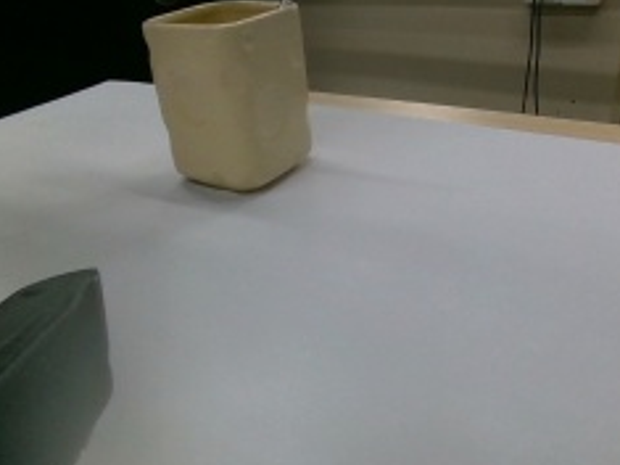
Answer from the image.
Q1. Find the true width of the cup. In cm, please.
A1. 9.7

